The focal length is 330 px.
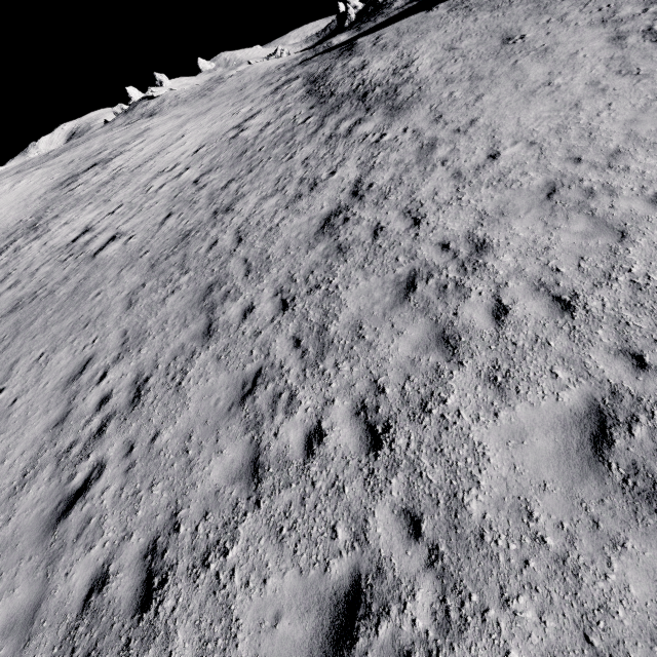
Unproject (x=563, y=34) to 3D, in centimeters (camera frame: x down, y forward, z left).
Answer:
(-1166, 1302, -930)

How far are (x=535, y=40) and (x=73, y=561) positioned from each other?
2191 centimetres

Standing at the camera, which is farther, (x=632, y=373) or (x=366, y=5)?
(x=366, y=5)

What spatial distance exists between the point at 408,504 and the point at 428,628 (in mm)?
1300

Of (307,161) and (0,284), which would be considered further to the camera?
(0,284)

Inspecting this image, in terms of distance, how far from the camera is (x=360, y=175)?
11211mm

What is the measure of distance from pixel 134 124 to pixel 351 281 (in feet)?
134

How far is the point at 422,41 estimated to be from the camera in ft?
60.6

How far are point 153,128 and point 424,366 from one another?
114 feet

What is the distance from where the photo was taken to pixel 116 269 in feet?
41.2

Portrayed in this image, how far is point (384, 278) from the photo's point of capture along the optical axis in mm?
7719

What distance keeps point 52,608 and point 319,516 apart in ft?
15.1

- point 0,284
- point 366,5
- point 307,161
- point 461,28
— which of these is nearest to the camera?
point 307,161

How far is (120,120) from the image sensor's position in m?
42.7

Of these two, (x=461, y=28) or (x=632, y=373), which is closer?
(x=632, y=373)

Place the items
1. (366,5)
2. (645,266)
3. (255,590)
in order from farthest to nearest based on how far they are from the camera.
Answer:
1. (366,5)
2. (645,266)
3. (255,590)

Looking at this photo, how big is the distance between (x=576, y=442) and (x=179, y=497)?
632 cm

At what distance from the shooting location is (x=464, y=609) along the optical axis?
3.81 meters

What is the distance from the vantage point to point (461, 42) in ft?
53.2

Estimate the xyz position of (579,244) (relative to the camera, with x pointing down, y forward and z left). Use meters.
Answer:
(-1.67, 6.55, -5.01)

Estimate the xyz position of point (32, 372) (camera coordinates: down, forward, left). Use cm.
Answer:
(132, 994, 896)

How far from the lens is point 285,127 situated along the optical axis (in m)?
16.6

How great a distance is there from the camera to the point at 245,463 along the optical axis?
19.1 ft
